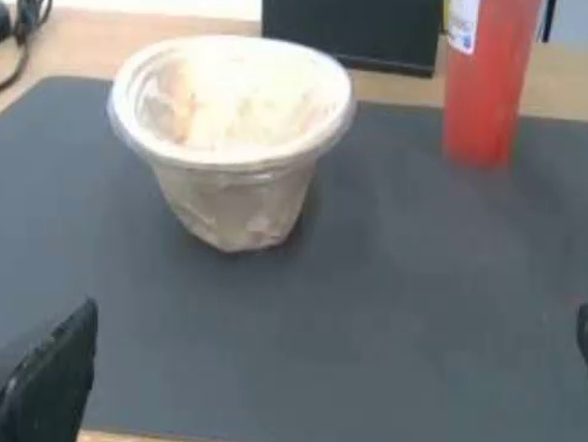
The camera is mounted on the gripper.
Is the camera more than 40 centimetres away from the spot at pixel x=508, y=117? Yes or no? yes
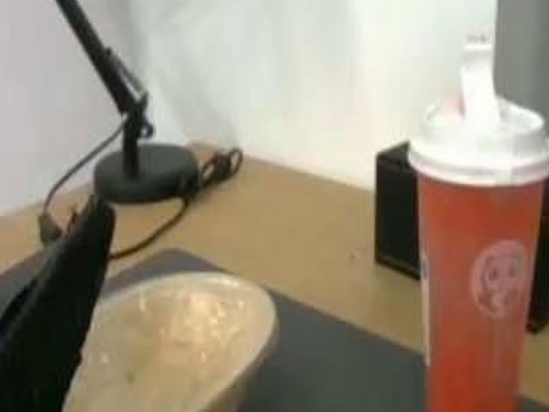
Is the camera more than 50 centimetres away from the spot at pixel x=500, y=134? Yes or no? no
